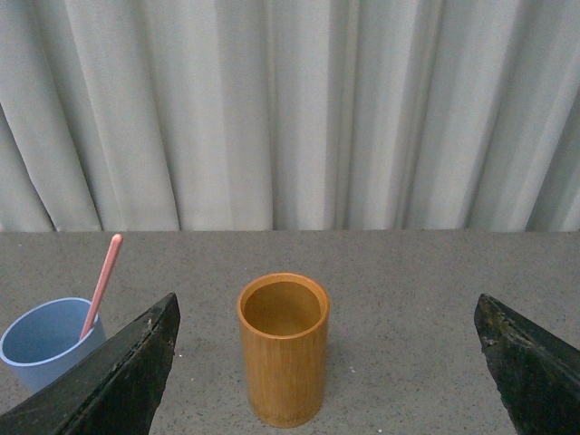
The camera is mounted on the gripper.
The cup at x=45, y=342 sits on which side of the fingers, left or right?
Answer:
Left.
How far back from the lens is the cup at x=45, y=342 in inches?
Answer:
13.7 inches.
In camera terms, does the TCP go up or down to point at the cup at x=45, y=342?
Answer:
Down.
